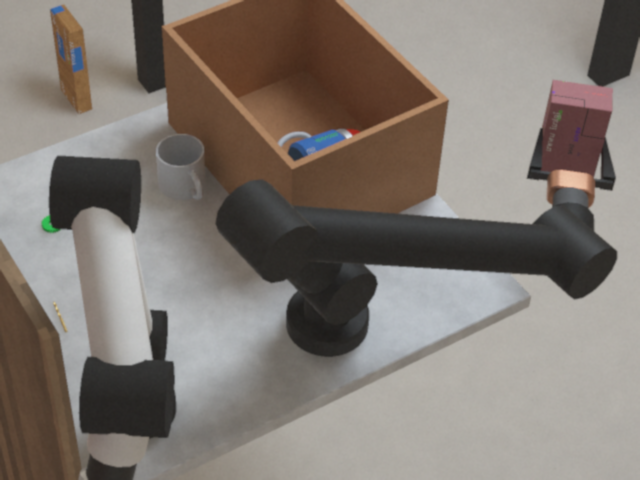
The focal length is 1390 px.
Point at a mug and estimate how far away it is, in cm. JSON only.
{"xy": [181, 167], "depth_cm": 231.2}
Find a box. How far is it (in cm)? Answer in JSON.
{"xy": [575, 126], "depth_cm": 225.6}
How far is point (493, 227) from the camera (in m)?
2.04
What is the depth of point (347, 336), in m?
2.14
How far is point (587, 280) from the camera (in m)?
2.09
